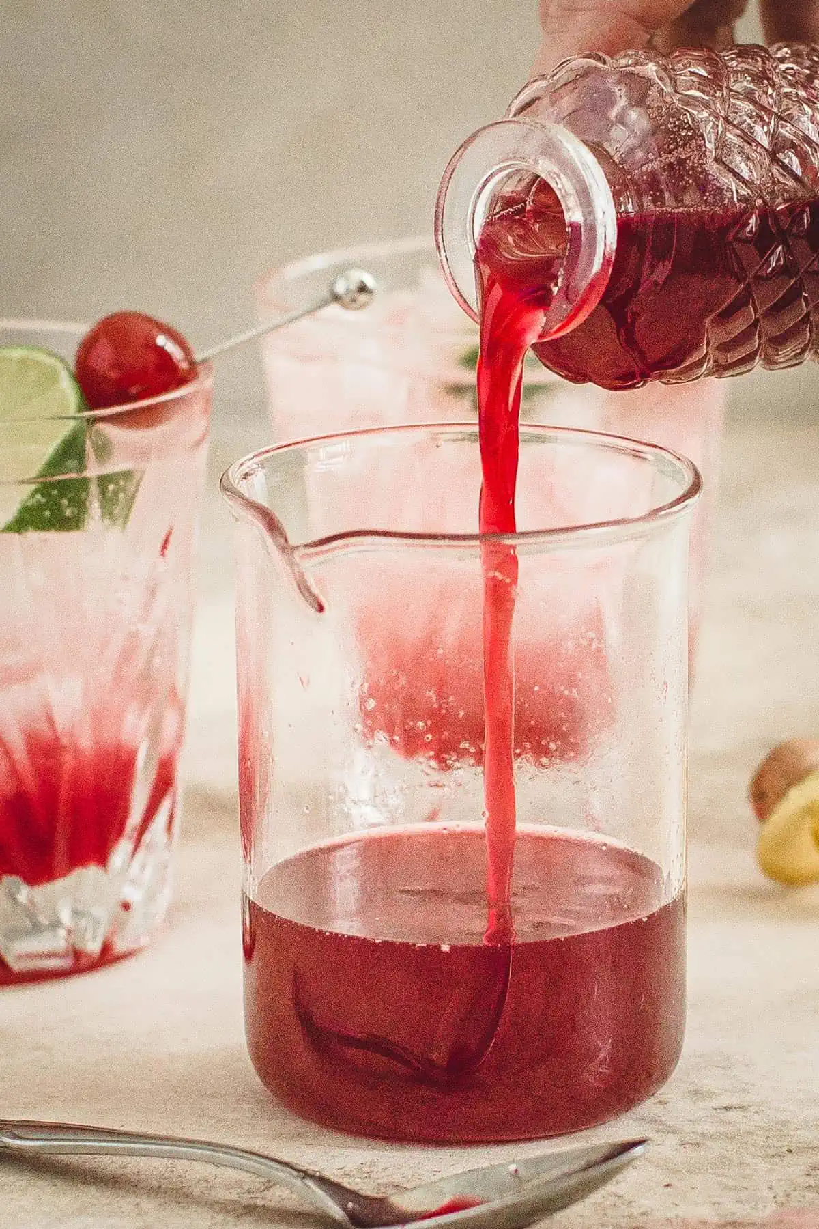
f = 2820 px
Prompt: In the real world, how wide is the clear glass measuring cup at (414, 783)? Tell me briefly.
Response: Around 7.5 centimetres, I'd say.

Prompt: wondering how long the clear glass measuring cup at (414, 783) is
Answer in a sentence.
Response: I'd put the clear glass measuring cup at (414, 783) at 12.1 centimetres.

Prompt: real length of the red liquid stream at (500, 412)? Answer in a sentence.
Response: It's about 12.5 centimetres long.

